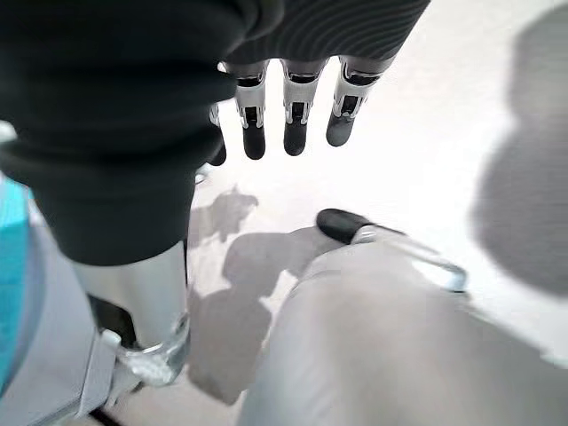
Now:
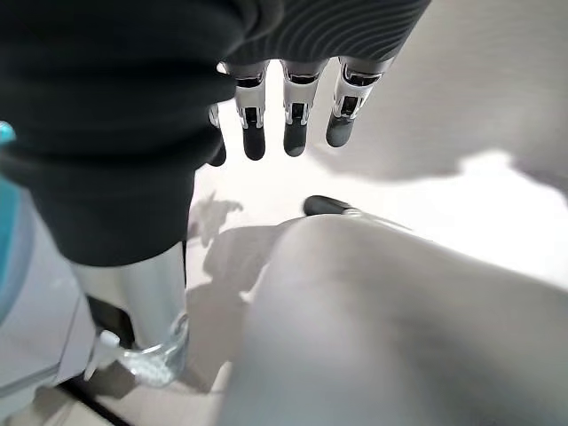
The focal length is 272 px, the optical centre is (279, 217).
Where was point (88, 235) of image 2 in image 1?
on the gripper
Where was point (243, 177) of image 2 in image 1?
[254, 182]
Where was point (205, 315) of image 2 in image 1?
[225, 322]
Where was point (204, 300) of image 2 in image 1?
[223, 307]
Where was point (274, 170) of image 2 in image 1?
[285, 175]
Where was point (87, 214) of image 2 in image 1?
on the gripper
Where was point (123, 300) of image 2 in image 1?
on the gripper
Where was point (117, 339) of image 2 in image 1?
on the gripper
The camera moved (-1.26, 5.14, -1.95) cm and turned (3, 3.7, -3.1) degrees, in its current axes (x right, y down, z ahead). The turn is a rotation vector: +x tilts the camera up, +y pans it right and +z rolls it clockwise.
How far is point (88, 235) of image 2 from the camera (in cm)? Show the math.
In image 1: it moves with the camera, so can't triangulate
Depth ≈ 5.0 cm
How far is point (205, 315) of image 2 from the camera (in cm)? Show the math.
In image 1: (225, 322)
Lens distortion: small
With the camera's turn undone = (225, 322) rotated by (-3, -3.7, 3.1) degrees = (199, 337)
Disparity in y = 337 − 315 = 22 px
Pixels from centre = 337 − 217 = 120 px
Depth = (focal length × move down − pixels from centre × move ahead) ÷ disparity = (272 × 5.14 − 120 × (-1.95)) ÷ 22 = (1398.08 − (-234)) ÷ 22 = 1632.08 ÷ 22 = 74.2 cm
